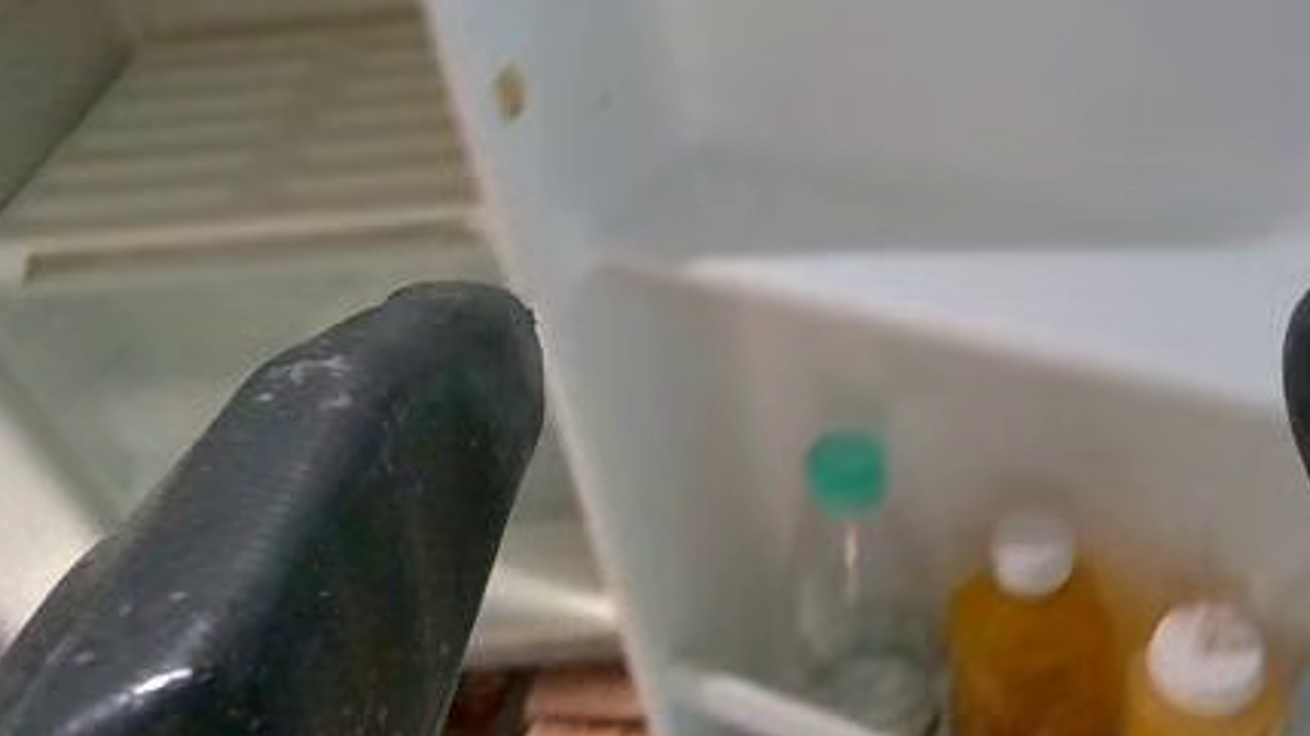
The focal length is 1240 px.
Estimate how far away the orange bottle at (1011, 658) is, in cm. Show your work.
True span ≈ 6.4 cm
Opposite edges: (949, 663), (1114, 652)
Span in the image = √((1114 - 949)² + (663 - 652)²) = 165 px
Depth = focal length · true span / span in the image = 1240 · 6.4 / 165 = 48.1 cm
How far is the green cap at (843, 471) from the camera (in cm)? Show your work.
True span ≈ 3.2 cm
Opposite edges: (807, 471), (887, 471)
Span in the image = 887 - 807 = 80 px
Depth = focal length · true span / span in the image = 1240 · 3.2 / 80 = 49.6 cm
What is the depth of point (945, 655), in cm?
51.4
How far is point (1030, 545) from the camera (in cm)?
45.7
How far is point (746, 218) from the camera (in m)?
0.40
